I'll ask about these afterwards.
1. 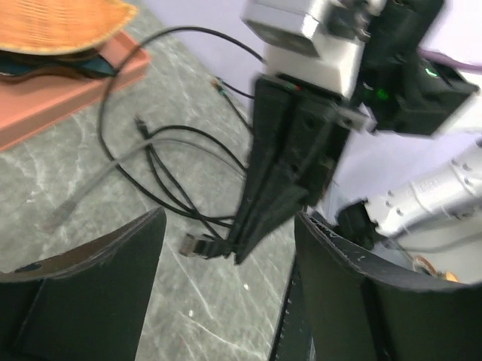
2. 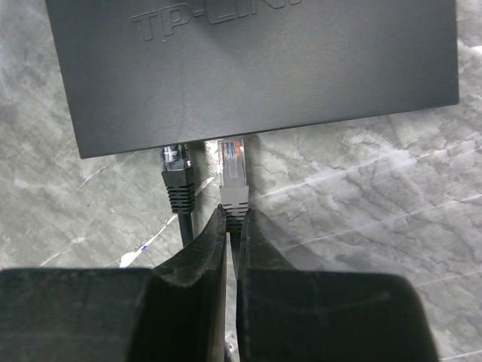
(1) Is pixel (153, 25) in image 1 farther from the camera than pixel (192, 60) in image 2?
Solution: yep
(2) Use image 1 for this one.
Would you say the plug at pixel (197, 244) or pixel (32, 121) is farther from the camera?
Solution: pixel (32, 121)
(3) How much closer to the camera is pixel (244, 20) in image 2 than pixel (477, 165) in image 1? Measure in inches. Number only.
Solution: 11.9
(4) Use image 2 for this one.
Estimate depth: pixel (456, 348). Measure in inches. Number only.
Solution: 5.5
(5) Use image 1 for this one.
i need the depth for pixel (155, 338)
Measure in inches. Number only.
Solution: 12.8
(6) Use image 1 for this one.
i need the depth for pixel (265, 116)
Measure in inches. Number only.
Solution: 7.6
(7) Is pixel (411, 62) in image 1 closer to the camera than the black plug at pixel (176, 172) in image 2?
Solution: nope
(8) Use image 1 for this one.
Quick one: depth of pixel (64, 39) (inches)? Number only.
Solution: 14.7
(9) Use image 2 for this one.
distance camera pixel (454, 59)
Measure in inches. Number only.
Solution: 3.9
